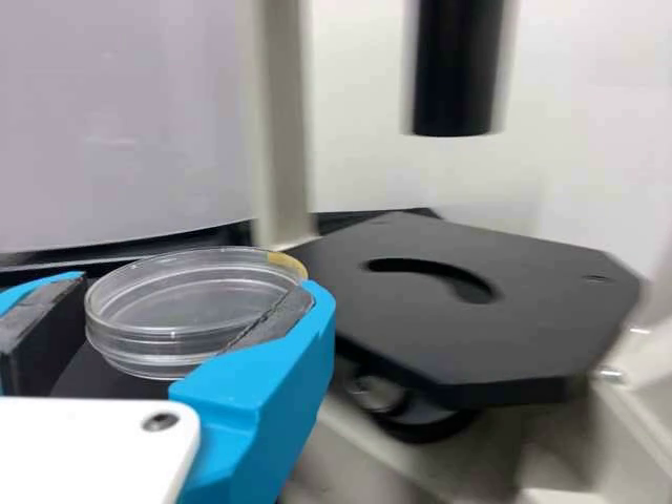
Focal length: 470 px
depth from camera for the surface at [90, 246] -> It's 43.9 cm away.
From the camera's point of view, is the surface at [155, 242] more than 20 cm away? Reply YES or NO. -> YES
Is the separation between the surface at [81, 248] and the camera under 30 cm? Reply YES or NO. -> NO
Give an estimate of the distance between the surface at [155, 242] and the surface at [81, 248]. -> approx 6.4 cm
